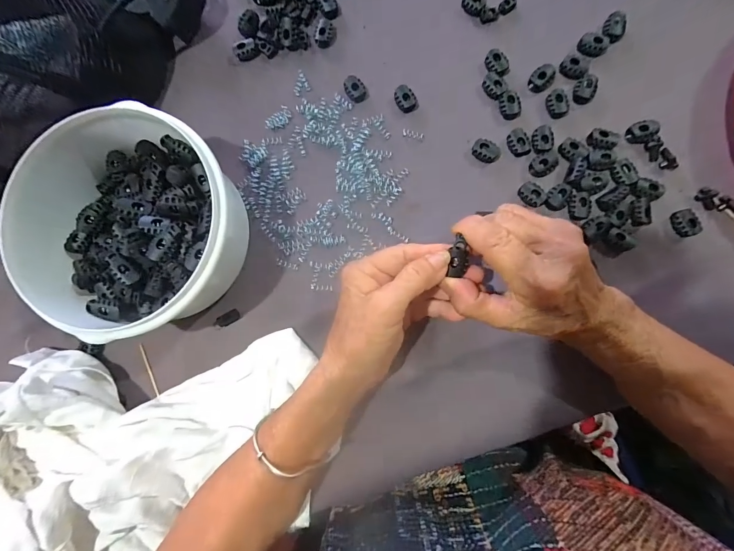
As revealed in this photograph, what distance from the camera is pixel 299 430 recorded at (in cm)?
23.1

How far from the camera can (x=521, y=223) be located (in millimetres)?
211

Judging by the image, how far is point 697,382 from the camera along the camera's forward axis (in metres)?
0.223

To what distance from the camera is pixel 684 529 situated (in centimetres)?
21.1

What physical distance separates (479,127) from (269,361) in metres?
0.273

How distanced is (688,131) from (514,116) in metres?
0.137

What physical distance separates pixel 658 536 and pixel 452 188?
27.6cm

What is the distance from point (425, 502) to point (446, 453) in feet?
0.129

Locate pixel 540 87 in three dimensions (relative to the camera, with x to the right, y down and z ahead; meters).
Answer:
(0.148, -0.160, 0.286)

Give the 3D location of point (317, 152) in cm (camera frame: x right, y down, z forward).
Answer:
(-4.4, -11.1, 30.2)

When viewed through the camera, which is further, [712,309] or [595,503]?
[712,309]

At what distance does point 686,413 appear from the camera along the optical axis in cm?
22.7

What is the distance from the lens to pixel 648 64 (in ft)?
0.936

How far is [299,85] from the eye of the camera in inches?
12.14

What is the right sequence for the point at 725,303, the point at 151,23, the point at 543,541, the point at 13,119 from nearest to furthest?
the point at 543,541 → the point at 725,303 → the point at 151,23 → the point at 13,119

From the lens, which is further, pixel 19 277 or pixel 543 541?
pixel 19 277

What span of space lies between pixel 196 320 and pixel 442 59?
319 millimetres

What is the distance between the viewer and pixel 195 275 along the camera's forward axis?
8.89 inches

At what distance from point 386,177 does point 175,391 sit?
25.7 cm

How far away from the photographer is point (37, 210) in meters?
0.256

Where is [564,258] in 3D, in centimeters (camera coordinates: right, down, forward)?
(11.4, -1.0, 19.4)

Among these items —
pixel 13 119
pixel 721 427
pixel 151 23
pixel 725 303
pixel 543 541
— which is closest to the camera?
pixel 543 541
